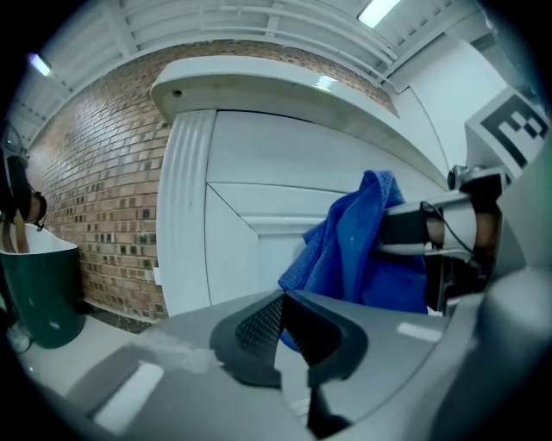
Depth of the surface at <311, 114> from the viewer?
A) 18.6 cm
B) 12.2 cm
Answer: B
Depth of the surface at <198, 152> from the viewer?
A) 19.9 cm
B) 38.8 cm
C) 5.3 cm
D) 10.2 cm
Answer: D
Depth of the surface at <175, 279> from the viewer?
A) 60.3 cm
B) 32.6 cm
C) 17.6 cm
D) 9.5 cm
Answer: D
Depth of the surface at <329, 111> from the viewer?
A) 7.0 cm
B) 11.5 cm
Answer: B
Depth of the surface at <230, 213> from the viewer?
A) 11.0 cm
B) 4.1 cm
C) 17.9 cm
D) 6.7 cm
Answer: A
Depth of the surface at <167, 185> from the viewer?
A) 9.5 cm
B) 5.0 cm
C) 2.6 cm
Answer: A
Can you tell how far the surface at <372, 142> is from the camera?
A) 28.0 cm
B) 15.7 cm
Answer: B
